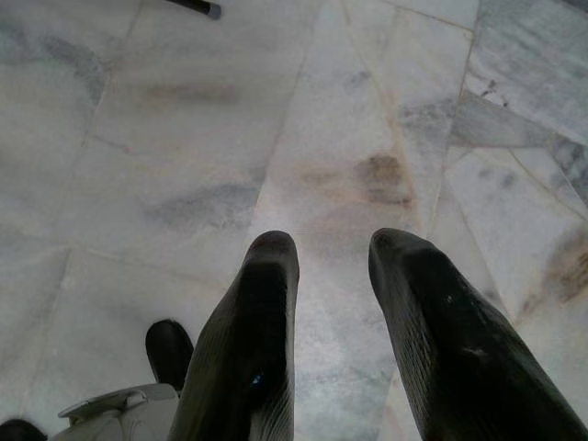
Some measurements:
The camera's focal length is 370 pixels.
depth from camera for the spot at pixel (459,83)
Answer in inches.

roughly 29.3 in

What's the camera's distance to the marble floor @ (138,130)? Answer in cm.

roughly 67.4 cm

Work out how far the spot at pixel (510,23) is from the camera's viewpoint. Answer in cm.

roughly 77.4 cm

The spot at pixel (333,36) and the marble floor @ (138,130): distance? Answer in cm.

roughly 41.8 cm

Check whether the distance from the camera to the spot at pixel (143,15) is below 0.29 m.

nope

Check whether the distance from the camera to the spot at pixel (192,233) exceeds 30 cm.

yep

